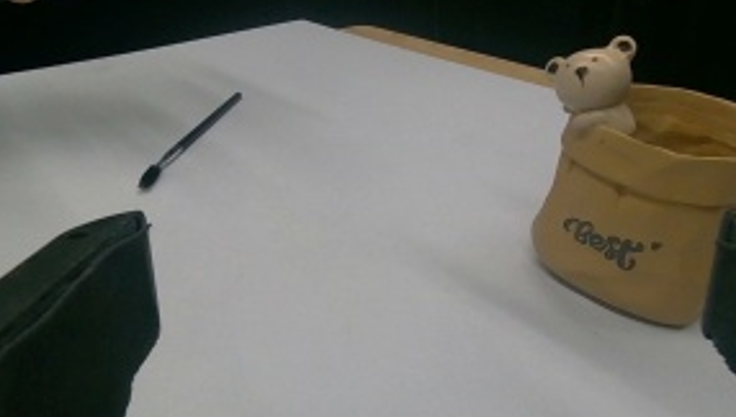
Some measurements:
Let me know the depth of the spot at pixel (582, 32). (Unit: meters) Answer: I'd say 1.560 m.
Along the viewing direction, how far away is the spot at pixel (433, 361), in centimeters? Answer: I'd say 21.3 cm.
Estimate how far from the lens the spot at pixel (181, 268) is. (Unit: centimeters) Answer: The depth is 26.7 cm.
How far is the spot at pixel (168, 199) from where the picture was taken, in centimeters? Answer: 32.7 cm or so.
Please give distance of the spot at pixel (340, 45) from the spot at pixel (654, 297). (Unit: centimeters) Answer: About 47.8 cm apart.
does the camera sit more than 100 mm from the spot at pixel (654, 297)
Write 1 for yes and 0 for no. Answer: 1
